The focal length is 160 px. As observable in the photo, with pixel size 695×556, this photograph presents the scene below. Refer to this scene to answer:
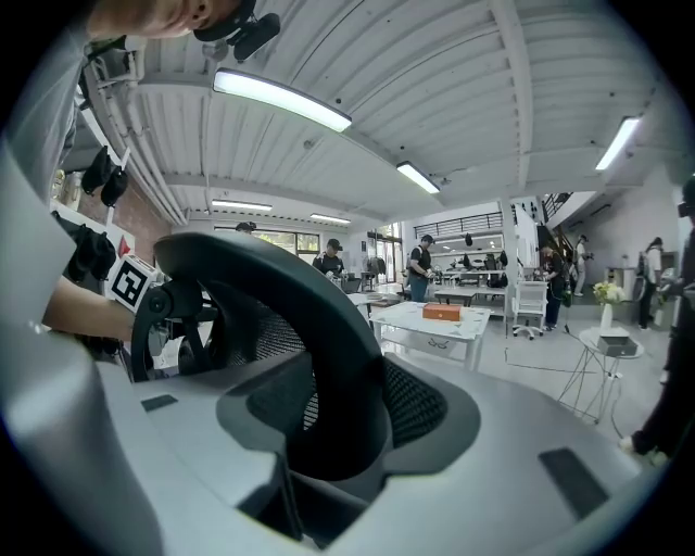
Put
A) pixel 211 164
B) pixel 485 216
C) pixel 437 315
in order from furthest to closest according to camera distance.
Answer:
pixel 485 216, pixel 211 164, pixel 437 315

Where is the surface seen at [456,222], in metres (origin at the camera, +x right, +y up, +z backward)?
(4.117, 2.019, -5.439)

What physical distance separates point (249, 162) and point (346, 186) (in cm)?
188.0

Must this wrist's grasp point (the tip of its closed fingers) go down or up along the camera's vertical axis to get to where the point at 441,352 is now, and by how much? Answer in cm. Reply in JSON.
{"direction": "down", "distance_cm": 47.0}

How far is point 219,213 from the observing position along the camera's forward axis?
3.696 meters

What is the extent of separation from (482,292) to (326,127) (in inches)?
147.43

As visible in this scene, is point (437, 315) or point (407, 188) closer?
point (437, 315)

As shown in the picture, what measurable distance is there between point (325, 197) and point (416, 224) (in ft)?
12.602

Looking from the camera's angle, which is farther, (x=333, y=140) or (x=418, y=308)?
(x=333, y=140)

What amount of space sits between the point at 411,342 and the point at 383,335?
0.242 metres

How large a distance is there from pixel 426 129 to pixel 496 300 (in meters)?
4.054

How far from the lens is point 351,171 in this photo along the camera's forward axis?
258.5 cm

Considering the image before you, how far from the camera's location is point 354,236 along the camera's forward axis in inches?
218.91

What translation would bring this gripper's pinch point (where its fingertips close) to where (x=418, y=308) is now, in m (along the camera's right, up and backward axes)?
(0.598, -0.236, -1.203)

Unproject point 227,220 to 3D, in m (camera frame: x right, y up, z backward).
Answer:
(-3.423, 1.524, -3.887)

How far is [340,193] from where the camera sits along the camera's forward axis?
11.490 feet

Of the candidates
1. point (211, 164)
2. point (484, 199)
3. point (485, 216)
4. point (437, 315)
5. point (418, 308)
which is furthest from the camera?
point (485, 216)

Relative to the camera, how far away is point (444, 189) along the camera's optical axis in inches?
122.01

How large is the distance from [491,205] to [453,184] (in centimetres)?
363.8

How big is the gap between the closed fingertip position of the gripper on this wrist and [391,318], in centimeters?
109.6

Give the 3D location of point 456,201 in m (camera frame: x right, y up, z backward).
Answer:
(2.652, 1.809, -3.407)

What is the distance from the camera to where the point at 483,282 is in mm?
3471

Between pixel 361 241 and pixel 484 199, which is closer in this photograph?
pixel 484 199

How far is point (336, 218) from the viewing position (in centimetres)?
413.2

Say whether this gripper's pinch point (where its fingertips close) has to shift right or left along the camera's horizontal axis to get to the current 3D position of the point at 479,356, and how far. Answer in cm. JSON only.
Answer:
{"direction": "right", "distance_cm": 96.6}

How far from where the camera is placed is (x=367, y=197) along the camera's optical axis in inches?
146.05

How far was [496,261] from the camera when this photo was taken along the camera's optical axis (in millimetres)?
3015
